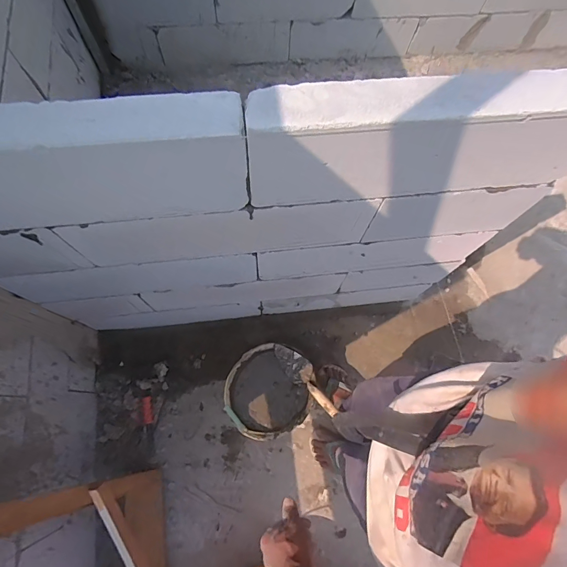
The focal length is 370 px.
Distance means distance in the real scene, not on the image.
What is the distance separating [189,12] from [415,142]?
4.735ft

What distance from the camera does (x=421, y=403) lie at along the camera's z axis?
459mm

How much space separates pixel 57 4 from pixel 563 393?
1840 millimetres

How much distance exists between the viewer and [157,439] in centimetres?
124.6

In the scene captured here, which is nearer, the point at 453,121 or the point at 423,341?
the point at 453,121

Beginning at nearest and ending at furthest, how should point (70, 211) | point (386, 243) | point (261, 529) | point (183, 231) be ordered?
1. point (70, 211)
2. point (183, 231)
3. point (386, 243)
4. point (261, 529)

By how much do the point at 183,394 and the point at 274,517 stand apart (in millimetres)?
496

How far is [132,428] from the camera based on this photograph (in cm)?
124.1

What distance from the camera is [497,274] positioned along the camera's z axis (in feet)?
4.900

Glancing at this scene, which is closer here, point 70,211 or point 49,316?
point 70,211

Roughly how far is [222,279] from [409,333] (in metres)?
0.780

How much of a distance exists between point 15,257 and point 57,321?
428 mm

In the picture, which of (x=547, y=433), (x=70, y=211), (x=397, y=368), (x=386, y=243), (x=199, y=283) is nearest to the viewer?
(x=547, y=433)

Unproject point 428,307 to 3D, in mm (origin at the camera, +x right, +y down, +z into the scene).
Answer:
(559, 94, 1445)

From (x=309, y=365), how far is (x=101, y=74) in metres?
1.547

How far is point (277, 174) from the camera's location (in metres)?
0.595

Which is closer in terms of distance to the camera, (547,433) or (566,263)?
(547,433)

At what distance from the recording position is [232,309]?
1292 millimetres

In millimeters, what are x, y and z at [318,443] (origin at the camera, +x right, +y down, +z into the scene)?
(119, 547, 1279)

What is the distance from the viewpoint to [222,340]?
1374mm

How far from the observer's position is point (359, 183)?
0.627m

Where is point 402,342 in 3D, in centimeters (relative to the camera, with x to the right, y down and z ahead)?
(44.3, 22.1, 139.0)

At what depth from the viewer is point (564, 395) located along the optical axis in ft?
0.844
